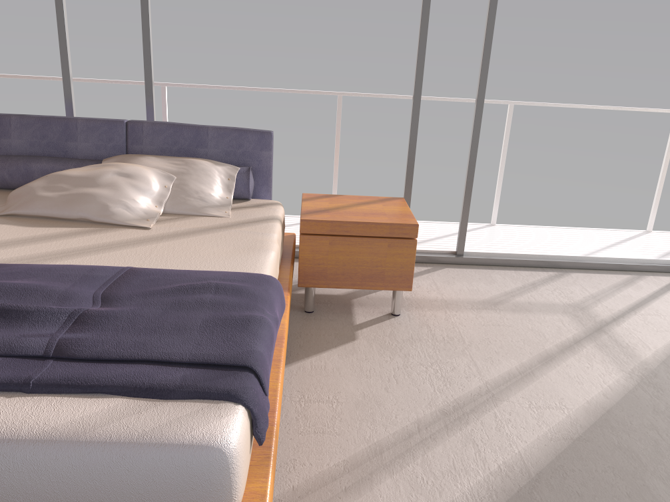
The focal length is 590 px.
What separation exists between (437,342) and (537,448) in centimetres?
87

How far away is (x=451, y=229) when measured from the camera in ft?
15.5

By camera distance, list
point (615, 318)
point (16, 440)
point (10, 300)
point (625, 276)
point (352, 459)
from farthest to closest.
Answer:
1. point (625, 276)
2. point (615, 318)
3. point (352, 459)
4. point (10, 300)
5. point (16, 440)

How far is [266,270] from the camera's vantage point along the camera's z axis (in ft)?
7.89

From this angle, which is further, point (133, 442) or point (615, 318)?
point (615, 318)

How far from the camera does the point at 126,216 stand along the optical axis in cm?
282

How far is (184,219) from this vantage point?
296 centimetres

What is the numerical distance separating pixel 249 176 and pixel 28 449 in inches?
84.5

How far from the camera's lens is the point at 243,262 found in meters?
2.44

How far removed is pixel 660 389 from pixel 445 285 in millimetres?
1399

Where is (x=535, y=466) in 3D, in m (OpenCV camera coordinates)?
(0.75, 0.80, 2.20)

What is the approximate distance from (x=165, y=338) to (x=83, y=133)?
6.89 feet

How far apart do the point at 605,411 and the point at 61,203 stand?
266 centimetres

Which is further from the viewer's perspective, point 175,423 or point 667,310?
point 667,310

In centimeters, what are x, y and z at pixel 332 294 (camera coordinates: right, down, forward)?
(-2, 27, 358)

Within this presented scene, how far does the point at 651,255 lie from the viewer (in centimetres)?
438

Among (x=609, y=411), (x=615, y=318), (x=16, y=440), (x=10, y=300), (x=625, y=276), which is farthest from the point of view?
(x=625, y=276)

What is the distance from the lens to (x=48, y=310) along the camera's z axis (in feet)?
5.93

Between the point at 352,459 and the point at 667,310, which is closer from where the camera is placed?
the point at 352,459

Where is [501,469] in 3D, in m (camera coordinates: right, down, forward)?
(0.61, 0.80, 2.18)

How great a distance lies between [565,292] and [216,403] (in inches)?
115

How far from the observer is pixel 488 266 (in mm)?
4199

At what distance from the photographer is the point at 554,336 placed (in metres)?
3.22
